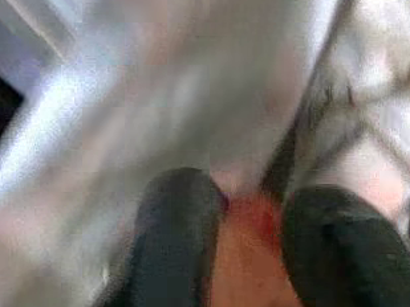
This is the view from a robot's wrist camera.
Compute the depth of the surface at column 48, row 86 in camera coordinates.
12 cm
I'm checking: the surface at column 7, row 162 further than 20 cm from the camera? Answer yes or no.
no
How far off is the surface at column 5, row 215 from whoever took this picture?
13 cm
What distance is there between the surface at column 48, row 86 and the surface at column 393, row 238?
8 cm
